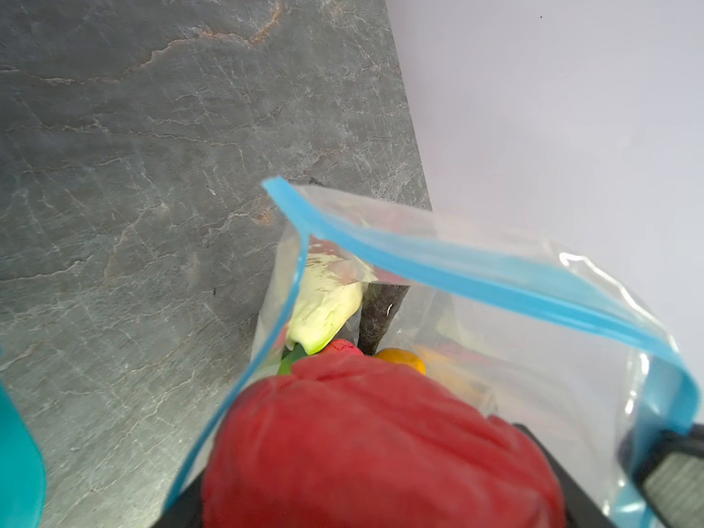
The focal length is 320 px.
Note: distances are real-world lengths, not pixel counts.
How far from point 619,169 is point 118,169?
54.7 centimetres

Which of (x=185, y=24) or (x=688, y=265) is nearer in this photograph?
(x=185, y=24)

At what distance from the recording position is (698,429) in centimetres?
8.5

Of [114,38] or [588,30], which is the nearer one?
[114,38]

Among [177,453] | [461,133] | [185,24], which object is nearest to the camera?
[177,453]

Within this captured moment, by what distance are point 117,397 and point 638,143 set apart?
0.588 meters

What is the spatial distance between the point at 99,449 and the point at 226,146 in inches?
8.55

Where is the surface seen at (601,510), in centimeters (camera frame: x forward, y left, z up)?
(6.6, -5.3, -4.9)

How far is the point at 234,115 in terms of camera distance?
0.293 m

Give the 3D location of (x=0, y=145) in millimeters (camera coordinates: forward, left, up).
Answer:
(192, 191, 60)

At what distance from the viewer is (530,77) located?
1.446ft

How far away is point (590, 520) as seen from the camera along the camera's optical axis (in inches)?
2.64

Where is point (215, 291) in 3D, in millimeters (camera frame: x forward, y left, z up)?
(266, 107, -20)

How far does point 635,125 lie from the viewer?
0.388 m

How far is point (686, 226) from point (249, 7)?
55.7 centimetres

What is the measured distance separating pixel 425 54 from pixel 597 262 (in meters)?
0.397

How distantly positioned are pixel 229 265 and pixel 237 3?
0.228 meters

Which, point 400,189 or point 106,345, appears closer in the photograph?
point 106,345

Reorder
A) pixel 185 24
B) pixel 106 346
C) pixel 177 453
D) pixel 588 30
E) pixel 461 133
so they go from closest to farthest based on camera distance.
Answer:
pixel 106 346, pixel 177 453, pixel 185 24, pixel 588 30, pixel 461 133

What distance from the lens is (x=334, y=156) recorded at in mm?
376

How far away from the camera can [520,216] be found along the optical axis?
0.493m

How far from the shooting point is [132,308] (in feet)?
0.743

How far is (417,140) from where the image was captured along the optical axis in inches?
21.68
